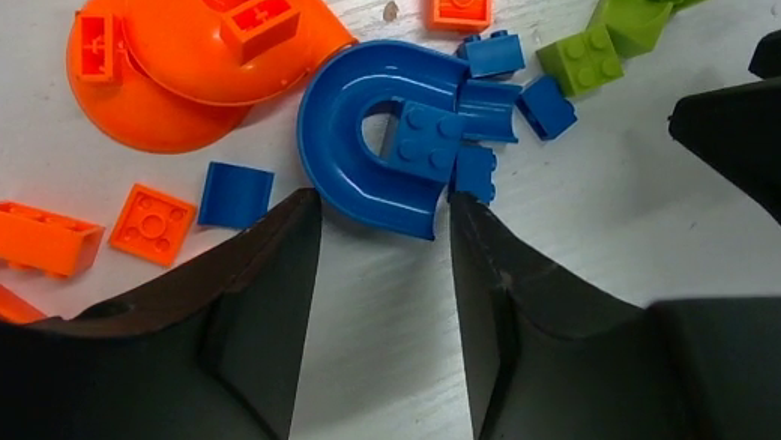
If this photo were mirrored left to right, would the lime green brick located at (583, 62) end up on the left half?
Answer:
Yes.
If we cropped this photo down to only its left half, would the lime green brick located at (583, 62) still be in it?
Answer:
No.
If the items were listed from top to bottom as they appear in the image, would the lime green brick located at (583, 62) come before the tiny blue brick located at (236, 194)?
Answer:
Yes.
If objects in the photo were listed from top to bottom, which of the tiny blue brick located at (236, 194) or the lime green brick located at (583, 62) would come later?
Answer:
The tiny blue brick.
